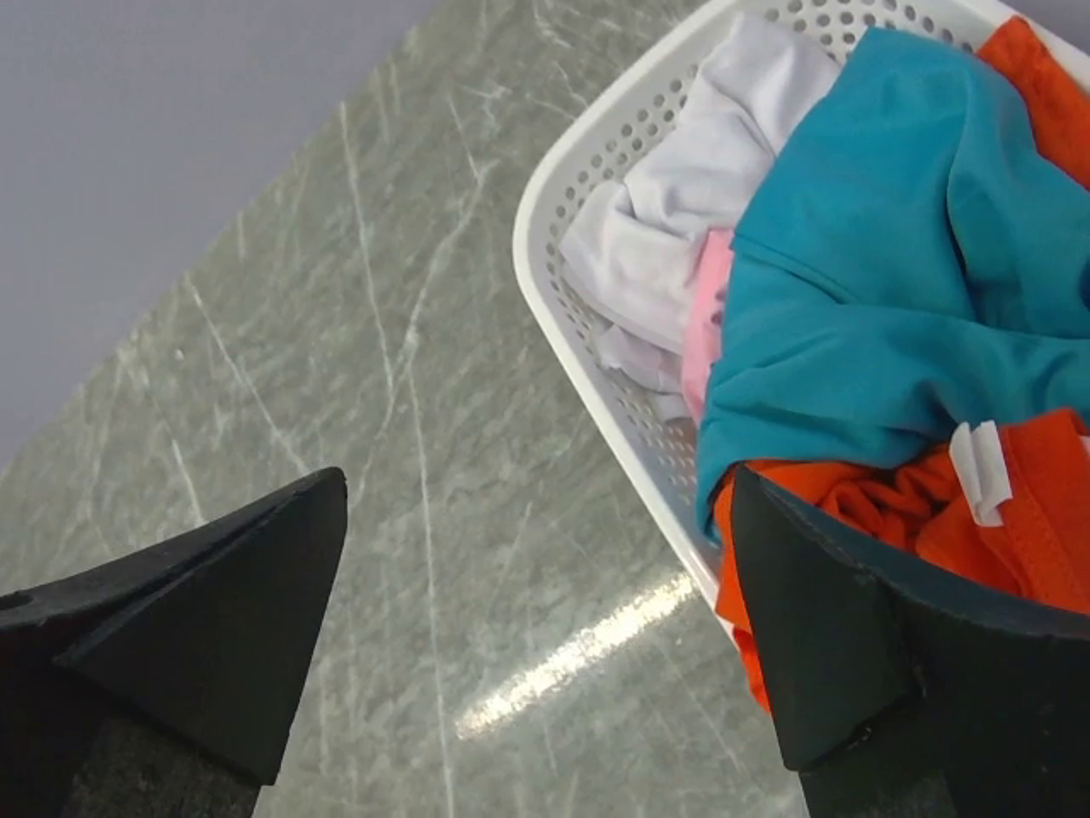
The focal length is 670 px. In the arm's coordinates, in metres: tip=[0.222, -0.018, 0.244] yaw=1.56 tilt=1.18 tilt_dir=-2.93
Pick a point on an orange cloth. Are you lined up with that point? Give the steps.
Orange cloth: pixel (913, 506)
Spot straight below the gripper: (718, 528)
Gap right in the image ≈ 0.071 m
Gap up in the image ≈ 0.007 m
Image right, in the arm's axes = (cos(yaw), sin(yaw)) = (cos(1.56), sin(1.56)) = (0.011, 1.000)
Image up, in the arm's axes = (-sin(yaw), cos(yaw)) = (-1.000, 0.011)
Move = gap right * image right + gap up * image up = 0.071 * (0.011, 1.000) + 0.007 * (-1.000, 0.011) = (-0.006, 0.071) m
Goal = tip + move = (0.222, -0.018) + (-0.006, 0.071) = (0.216, 0.053) m
Distance to move = sqrt((-0.006)^2 + 0.071^2) = 0.071 m
Lined up (within 0.02 m)? 0.071 >= 0.02, so no
